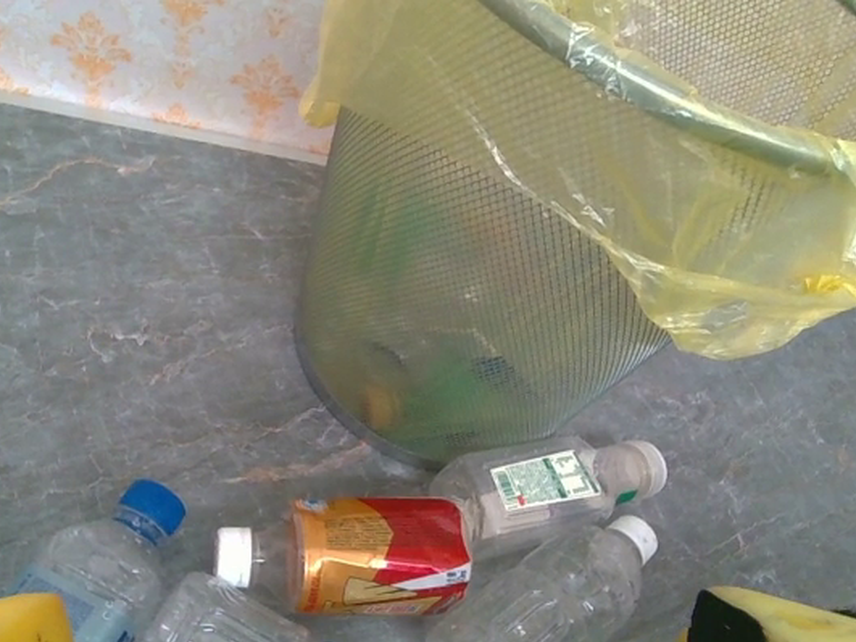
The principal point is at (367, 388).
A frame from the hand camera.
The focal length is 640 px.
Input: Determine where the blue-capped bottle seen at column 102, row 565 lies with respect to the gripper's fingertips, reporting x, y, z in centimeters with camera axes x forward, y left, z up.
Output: (18.8, 12.0, -4.4)
